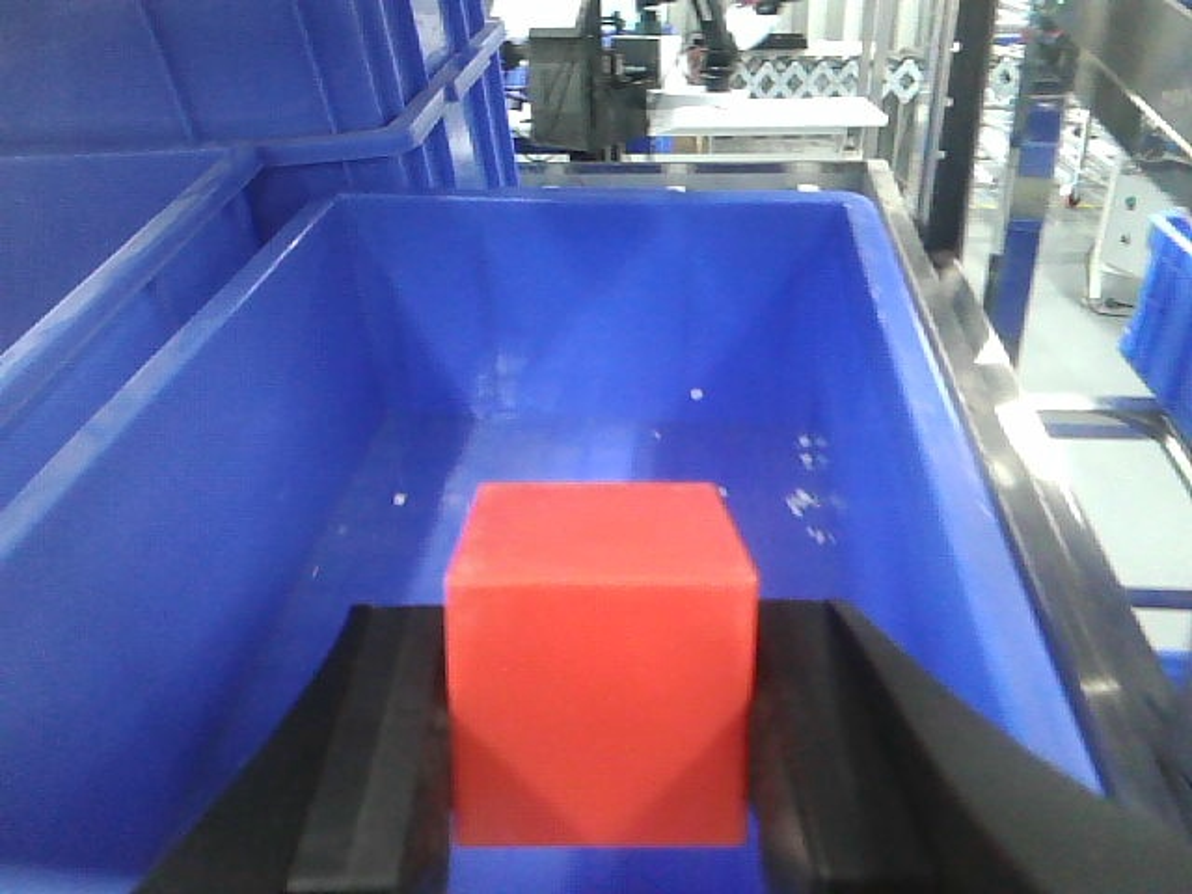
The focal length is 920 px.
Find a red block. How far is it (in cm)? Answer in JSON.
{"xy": [602, 600], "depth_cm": 10.1}
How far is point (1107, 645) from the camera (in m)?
0.458
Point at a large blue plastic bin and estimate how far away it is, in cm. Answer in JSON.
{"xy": [1157, 343], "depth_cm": 99.5}
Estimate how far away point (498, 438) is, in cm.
64.7
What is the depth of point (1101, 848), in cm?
6.5
